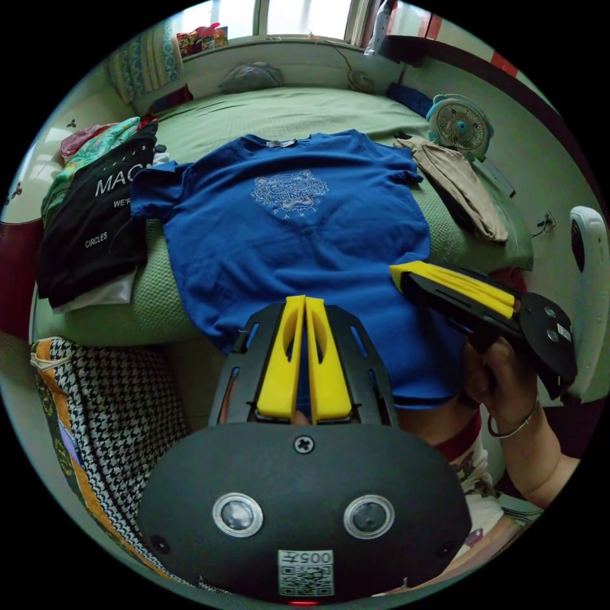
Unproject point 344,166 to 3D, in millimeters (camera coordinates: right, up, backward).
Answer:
(87, 336, -334)

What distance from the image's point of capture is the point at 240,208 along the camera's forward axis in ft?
0.930

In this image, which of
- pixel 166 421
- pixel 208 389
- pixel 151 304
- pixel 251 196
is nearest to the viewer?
pixel 151 304

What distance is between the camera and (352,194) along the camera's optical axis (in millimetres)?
302

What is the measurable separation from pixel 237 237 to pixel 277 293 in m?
0.120

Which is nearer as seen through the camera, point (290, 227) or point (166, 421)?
point (290, 227)

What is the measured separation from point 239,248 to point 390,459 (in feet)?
1.005

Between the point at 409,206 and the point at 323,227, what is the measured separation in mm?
211

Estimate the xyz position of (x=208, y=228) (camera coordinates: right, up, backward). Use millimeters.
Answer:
(-179, 147, -273)

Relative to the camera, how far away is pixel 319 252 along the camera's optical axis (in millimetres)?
275

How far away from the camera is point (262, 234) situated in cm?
27.5

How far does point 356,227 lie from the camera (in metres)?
0.285

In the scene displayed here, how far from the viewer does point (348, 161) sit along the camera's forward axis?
1.088 ft

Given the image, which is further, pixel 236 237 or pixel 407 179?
pixel 407 179

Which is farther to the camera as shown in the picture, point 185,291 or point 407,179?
point 407,179

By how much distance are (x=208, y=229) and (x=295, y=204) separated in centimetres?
16.3

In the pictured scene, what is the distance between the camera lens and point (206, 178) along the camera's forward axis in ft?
0.926

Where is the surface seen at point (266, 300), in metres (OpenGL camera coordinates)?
(-0.063, 0.015, -0.271)

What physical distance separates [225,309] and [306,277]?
0.139 meters

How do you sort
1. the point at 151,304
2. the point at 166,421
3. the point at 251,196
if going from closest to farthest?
the point at 151,304 < the point at 251,196 < the point at 166,421

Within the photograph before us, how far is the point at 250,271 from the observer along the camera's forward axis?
0.880 ft

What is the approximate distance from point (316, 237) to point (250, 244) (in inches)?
4.27

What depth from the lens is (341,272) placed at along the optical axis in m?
0.263
